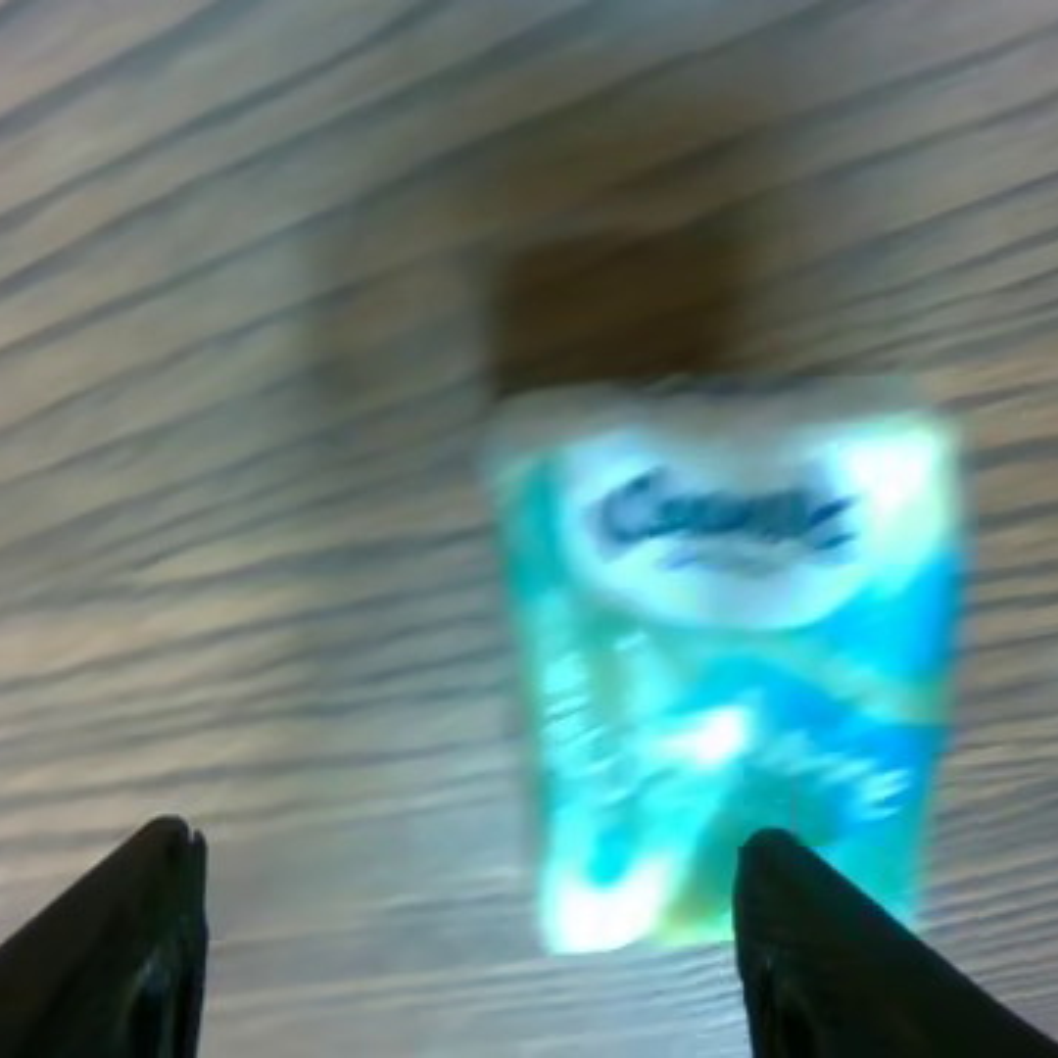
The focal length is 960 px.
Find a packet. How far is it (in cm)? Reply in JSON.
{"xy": [727, 677], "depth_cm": 10.9}
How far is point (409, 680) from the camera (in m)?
0.15
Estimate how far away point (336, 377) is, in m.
0.13
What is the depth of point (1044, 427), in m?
0.12
